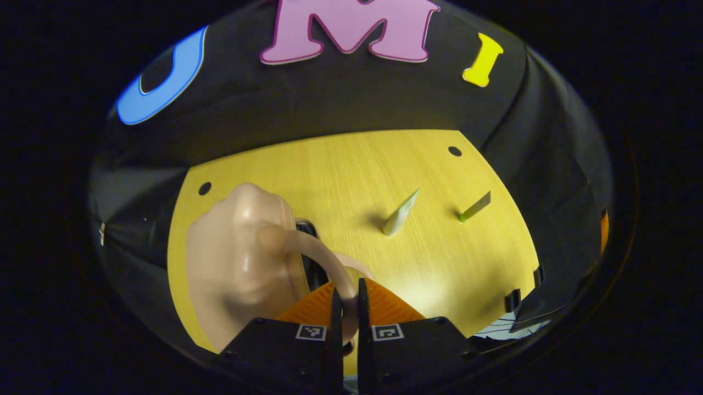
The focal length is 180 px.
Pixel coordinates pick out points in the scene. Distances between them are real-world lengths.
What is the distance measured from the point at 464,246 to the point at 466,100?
505mm

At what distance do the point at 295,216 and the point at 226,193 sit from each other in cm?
23.3

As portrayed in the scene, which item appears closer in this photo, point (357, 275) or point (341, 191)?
point (357, 275)

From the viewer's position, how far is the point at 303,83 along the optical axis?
29.3cm

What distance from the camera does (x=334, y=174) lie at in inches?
17.58

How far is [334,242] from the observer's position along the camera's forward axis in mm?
356

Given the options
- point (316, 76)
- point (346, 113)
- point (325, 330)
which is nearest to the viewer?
point (325, 330)

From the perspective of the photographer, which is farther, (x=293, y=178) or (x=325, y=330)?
(x=293, y=178)

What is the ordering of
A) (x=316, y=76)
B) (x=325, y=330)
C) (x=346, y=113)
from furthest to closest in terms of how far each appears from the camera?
1. (x=346, y=113)
2. (x=316, y=76)
3. (x=325, y=330)

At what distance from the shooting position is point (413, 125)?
51.4 centimetres

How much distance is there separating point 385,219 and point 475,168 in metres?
0.42

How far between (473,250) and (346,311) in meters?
0.40

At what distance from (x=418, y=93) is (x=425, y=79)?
5.7 centimetres

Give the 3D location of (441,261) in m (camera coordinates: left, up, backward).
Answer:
(-0.204, -0.157, -0.337)

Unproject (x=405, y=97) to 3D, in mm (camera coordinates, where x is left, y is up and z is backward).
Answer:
(-148, 318, -386)

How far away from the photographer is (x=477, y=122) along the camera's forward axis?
502mm

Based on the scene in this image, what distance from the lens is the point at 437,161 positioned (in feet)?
1.62

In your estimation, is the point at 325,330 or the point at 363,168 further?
the point at 363,168

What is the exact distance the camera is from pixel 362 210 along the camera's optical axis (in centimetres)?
39.8

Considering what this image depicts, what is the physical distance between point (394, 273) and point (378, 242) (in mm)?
84

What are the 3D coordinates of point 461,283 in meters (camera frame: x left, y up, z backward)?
(-0.257, -0.219, -0.307)

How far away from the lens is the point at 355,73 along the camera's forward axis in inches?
11.51

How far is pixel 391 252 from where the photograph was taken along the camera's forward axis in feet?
1.14
